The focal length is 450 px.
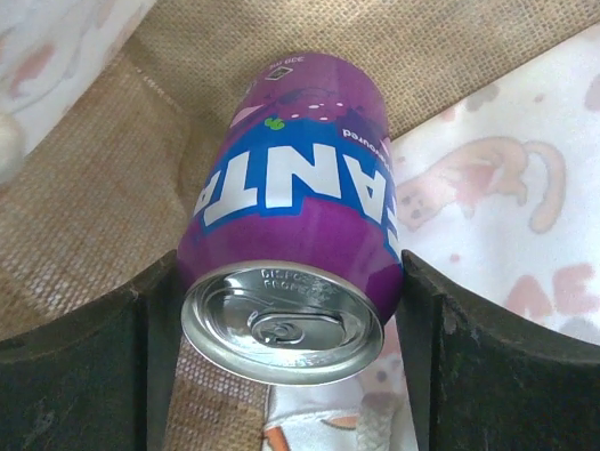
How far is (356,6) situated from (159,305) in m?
0.136

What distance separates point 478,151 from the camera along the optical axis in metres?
0.166

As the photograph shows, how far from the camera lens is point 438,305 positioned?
0.106m

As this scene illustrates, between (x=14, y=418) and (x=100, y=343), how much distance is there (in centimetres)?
2.4

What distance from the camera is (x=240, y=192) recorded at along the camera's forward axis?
122mm

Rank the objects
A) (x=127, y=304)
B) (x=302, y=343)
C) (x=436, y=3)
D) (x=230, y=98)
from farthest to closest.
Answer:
(x=230, y=98) → (x=436, y=3) → (x=302, y=343) → (x=127, y=304)

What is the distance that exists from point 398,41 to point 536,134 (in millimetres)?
68

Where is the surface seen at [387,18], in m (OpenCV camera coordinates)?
(0.035, -0.083, 0.177)

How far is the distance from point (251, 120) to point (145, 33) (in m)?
0.077

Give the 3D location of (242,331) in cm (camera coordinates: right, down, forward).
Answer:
(-1.6, 2.9, 12.3)

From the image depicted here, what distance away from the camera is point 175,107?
0.209m

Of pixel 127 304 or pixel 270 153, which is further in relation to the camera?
pixel 270 153

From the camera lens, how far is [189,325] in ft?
0.395

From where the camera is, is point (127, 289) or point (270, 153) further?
point (270, 153)

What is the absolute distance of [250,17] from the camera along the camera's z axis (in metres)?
0.180

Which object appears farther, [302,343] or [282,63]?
[282,63]

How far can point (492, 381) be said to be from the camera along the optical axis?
7.8cm

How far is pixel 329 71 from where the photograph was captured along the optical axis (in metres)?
0.172

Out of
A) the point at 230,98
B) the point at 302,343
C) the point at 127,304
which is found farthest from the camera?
the point at 230,98

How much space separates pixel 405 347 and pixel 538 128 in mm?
89

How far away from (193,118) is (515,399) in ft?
0.612

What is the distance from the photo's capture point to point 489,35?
0.589ft

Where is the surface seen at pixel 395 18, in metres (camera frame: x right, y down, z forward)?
(0.038, -0.083, 0.177)
